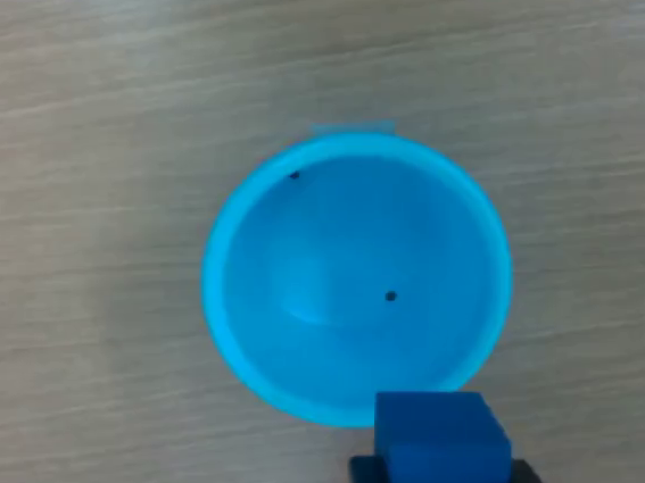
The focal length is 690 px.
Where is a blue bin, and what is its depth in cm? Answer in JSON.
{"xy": [358, 261], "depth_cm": 29.6}
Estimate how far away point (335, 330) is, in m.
0.300
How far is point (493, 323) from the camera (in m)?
0.228
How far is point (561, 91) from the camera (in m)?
0.277
